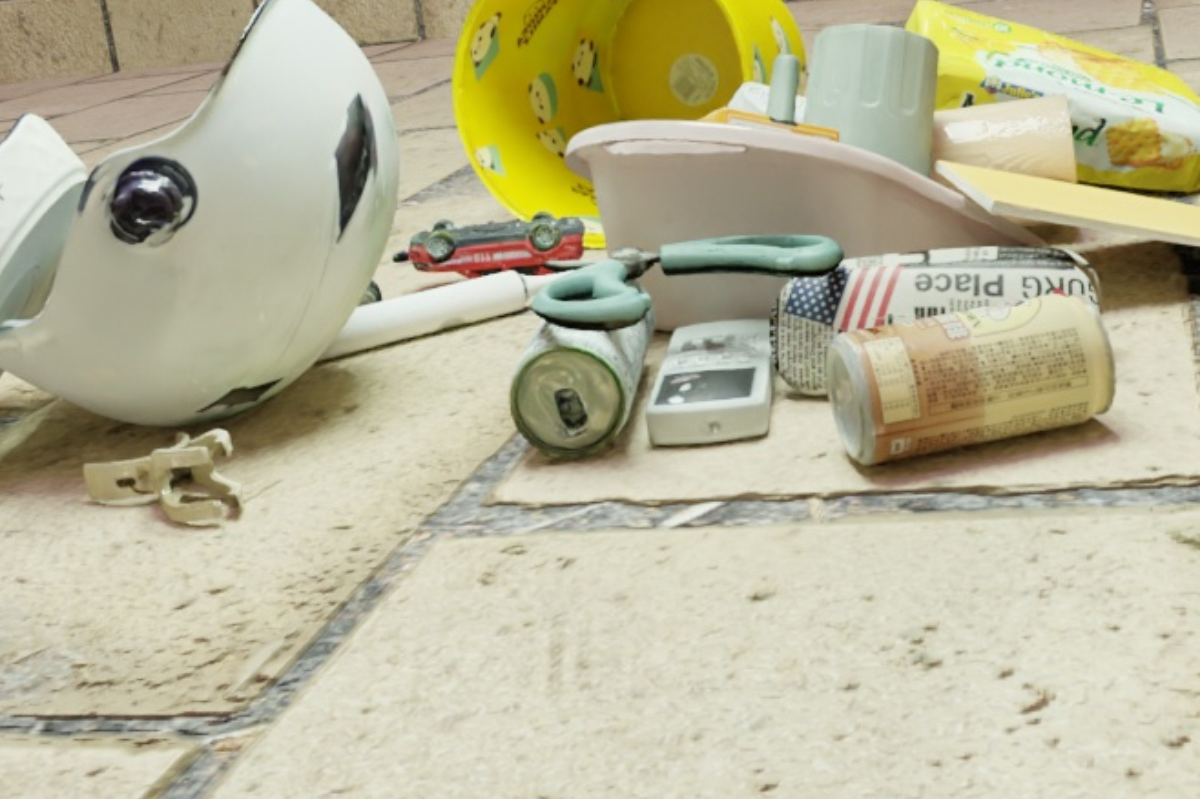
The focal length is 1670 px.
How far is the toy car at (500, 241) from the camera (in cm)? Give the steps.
Opposite edges: (394, 254), (584, 244)
Actual span ~ 13.0 cm
Apparent span = sqrt((584 - 394)**2 + (254 - 244)**2) = 190 px
Depth = focal length * actual span / apparent span = 1670 * 13.0 / 190 = 114.3 cm
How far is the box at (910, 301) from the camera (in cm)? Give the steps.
Opposite edges: (773, 361), (1086, 261)
Actual span ~ 16.2 cm
Apparent span = sqrt((1086 - 773)**2 + (361 - 261)**2) = 329 px
Depth = focal length * actual span / apparent span = 1670 * 16.2 / 329 = 82.2 cm
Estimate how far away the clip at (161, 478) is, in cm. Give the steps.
Opposite edges: (85, 486), (233, 449)
Actual span ~ 7.2 cm
Apparent span = sqrt((233 - 85)**2 + (486 - 449)**2) = 153 px
Depth = focal length * actual span / apparent span = 1670 * 7.2 / 153 = 78.6 cm
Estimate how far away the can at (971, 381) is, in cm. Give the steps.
Opposite edges: (831, 404), (1112, 350)
Actual span ~ 12.6 cm
Apparent span = sqrt((1112 - 831)**2 + (404 - 350)**2) = 286 px
Depth = focal length * actual span / apparent span = 1670 * 12.6 / 286 = 73.6 cm
